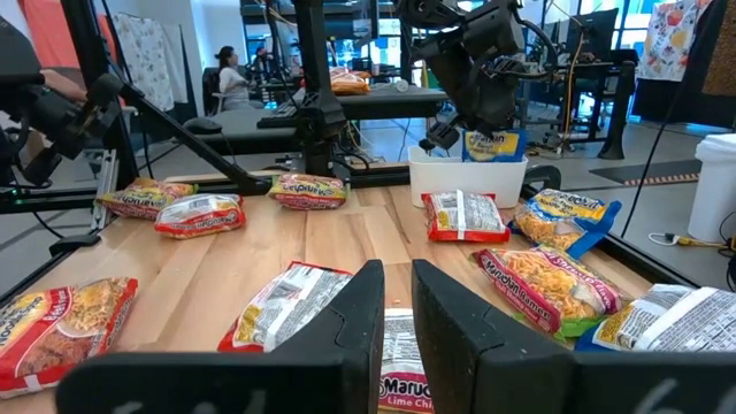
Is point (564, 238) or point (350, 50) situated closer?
point (564, 238)

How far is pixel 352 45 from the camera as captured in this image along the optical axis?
3.742m

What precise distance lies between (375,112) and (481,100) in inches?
21.77

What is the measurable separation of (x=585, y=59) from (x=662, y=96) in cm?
249.7

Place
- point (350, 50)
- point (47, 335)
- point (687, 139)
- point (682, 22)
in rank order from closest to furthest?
point (47, 335)
point (350, 50)
point (687, 139)
point (682, 22)

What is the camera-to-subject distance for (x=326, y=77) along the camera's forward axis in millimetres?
693

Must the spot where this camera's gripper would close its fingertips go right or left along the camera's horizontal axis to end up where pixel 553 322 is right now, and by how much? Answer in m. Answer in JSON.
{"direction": "right", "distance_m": 0.153}

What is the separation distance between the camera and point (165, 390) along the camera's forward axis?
0.035 m

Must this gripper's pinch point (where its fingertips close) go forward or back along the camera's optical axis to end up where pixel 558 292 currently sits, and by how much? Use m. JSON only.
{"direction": "forward", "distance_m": 0.233}

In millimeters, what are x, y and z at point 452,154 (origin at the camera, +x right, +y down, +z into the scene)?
(144, -91, 621)

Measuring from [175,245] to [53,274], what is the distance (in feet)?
0.471

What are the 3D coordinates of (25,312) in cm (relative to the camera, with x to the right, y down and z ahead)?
(-30.8, 9.3, 33.6)

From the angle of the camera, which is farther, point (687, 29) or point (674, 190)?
point (687, 29)

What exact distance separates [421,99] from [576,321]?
0.840 meters

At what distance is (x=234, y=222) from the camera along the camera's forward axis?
58.0 centimetres

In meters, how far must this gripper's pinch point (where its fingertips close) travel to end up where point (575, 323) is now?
0.283

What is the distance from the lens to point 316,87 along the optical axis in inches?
27.11

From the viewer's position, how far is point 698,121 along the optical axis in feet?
16.140

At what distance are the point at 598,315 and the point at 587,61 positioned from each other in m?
4.137

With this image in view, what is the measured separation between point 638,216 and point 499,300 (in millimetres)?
2709

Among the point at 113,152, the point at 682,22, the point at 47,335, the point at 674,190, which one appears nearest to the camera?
the point at 47,335

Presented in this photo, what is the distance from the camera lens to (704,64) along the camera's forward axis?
4903 millimetres

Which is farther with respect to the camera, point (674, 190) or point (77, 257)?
point (674, 190)

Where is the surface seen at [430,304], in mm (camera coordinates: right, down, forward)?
(15, 21, 84)

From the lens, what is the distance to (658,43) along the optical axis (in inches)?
208.83

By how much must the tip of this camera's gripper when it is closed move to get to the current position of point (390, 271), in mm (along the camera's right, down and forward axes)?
(20, 58, 348)

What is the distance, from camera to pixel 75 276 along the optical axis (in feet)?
1.539
